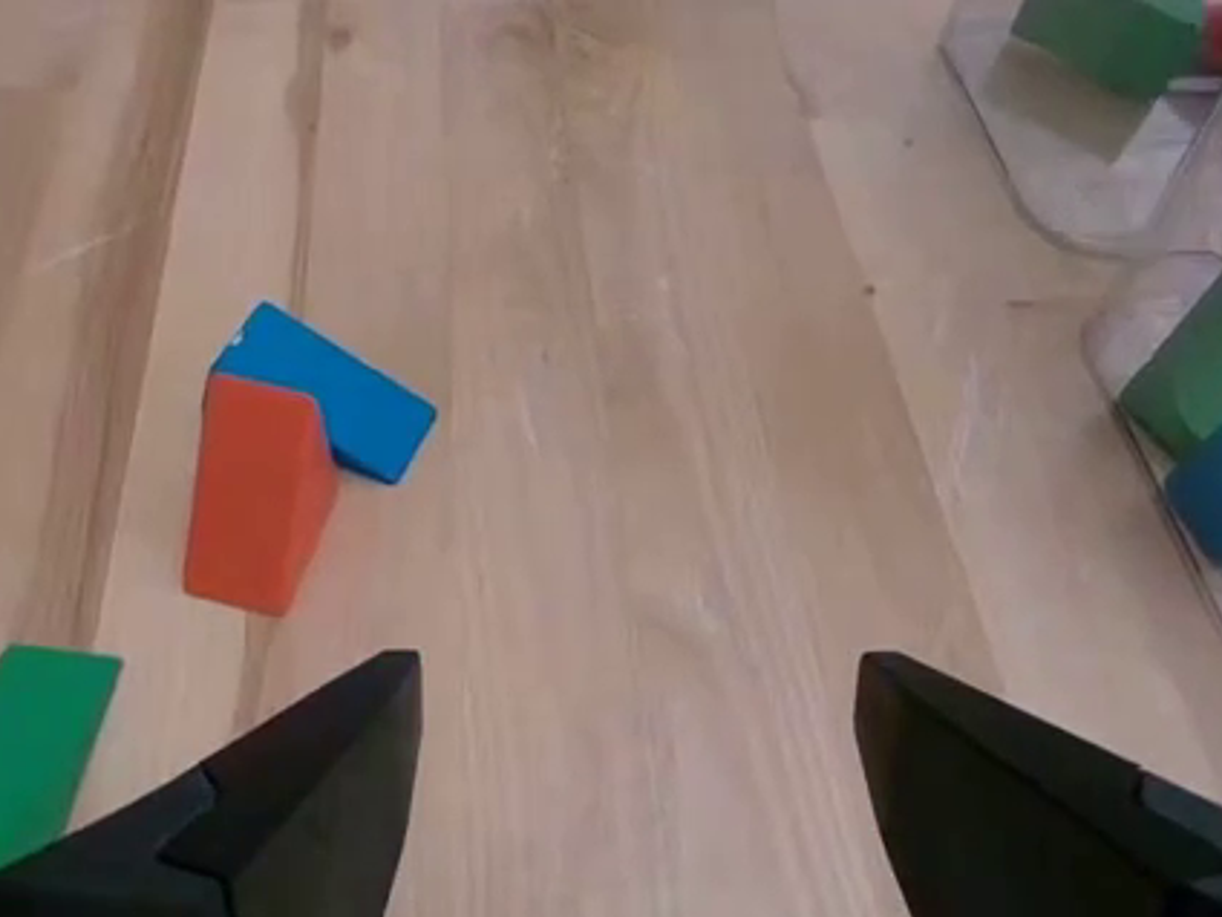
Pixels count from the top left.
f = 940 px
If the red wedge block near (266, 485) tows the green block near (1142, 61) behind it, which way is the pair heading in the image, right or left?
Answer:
left
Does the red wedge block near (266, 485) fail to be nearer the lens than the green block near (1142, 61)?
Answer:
no
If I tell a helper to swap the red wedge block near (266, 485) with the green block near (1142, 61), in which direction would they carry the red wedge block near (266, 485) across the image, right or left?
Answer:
right
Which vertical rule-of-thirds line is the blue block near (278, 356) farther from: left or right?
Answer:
right
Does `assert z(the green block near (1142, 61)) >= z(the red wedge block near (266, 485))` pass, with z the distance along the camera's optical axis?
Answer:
yes
